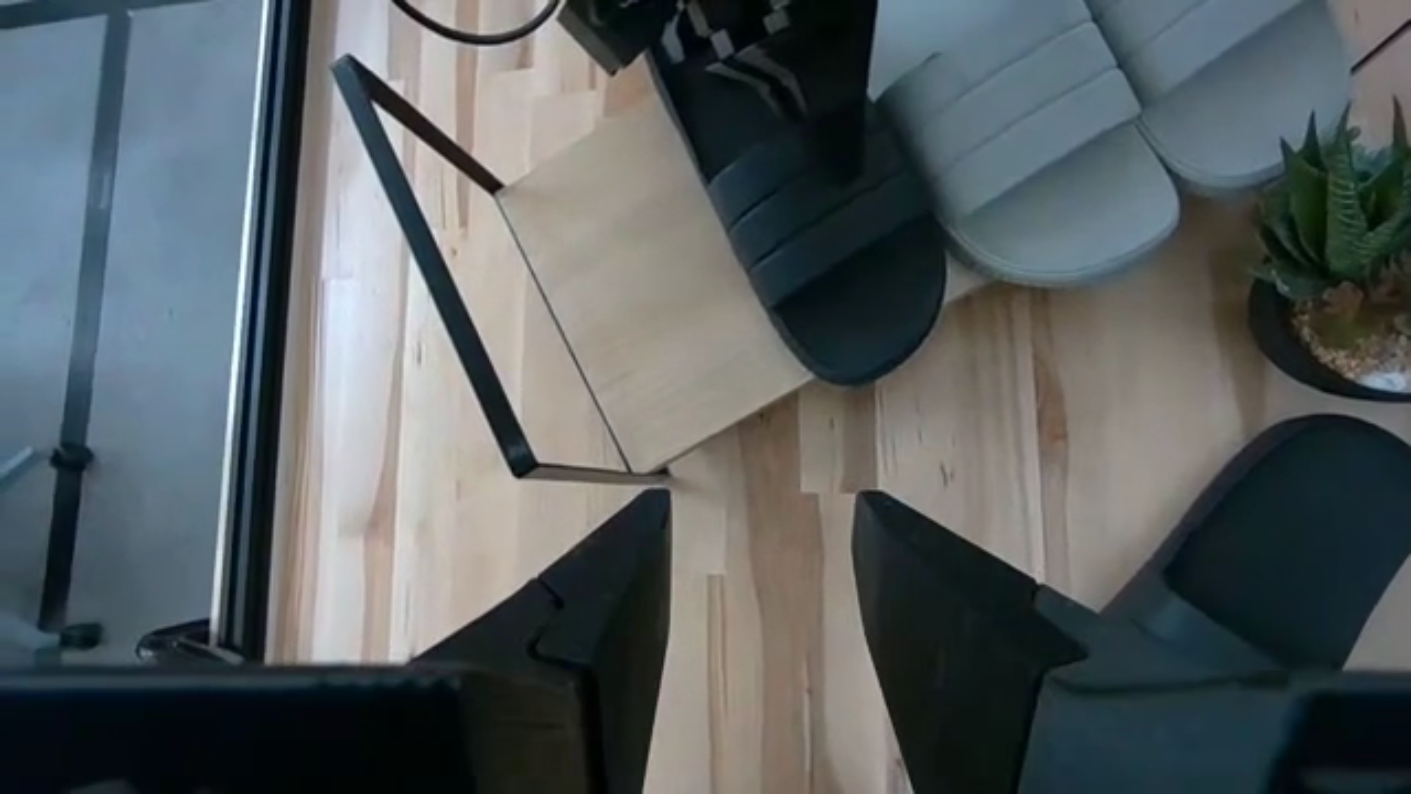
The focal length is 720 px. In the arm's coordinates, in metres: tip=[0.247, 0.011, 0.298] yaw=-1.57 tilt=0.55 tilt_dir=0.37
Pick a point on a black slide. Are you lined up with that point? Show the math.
Black slide: pixel (1257, 592)
Where the gripper would land: (850, 520)
Gap right in the image ≈ 0.197 m
Gap up in the image ≈ -0.036 m
Image right, in the arm's axes = (cos(yaw), sin(yaw)) = (cos(-1.57), sin(-1.57)) = (0.001, -1.000)
Image up, in the arm's axes = (-sin(yaw), cos(yaw)) = (1.000, 0.001)
Move = gap right * image right + gap up * image up = 0.197 * (0.001, -1.000) + (-0.036) * (1.000, 0.001) = (-0.036, -0.197) m
New position = tip + move = (0.247, 0.011) + (-0.036, -0.197) = (0.211, -0.186) m
Distance to move = sqrt((-0.036)^2 + (-0.197)^2) = 0.200 m
Lined up (within 0.02 m)? 0.200 >= 0.02, so no
